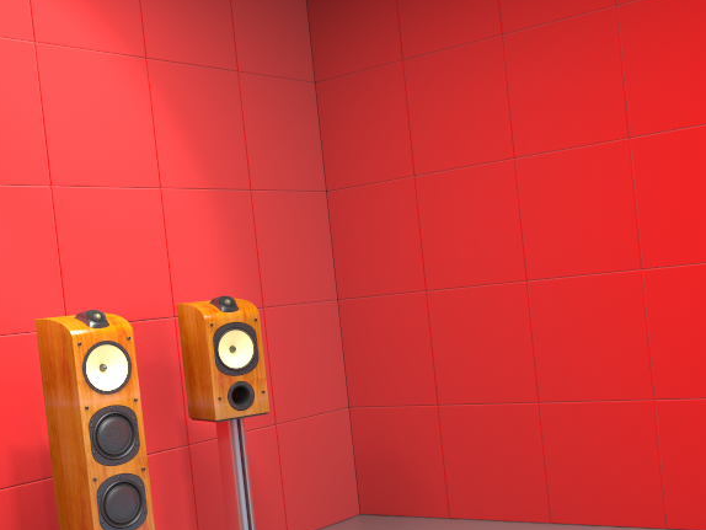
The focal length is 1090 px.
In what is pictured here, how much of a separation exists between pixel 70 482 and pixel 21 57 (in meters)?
1.49

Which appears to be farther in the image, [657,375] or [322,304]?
[322,304]

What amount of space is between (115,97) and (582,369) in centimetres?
207

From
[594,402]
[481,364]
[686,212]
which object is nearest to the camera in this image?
[686,212]

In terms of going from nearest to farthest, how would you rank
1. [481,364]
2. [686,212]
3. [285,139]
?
[686,212] < [481,364] < [285,139]

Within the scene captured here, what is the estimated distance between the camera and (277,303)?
4.71 metres

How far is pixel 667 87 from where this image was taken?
4015 millimetres

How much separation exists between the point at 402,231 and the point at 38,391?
1.76 meters

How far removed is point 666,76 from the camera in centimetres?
402

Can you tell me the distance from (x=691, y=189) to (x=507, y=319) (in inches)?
36.7

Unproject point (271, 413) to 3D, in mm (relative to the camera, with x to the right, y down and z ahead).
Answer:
(-346, 631, 4612)

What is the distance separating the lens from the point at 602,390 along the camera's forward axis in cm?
422

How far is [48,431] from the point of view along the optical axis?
3410 mm

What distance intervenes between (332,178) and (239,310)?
1.41 meters

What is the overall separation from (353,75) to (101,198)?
1410mm

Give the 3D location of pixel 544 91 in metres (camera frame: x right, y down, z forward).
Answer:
(0.76, -0.69, 4.33)

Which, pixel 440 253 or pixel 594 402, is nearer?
pixel 594 402

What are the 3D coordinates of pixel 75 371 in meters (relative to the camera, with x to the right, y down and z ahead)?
(-0.82, 0.32, 3.25)

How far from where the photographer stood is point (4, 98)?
148 inches

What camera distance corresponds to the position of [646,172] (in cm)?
408

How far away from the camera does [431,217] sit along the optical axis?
469 centimetres

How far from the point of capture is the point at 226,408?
368 cm

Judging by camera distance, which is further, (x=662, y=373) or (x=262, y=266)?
(x=262, y=266)
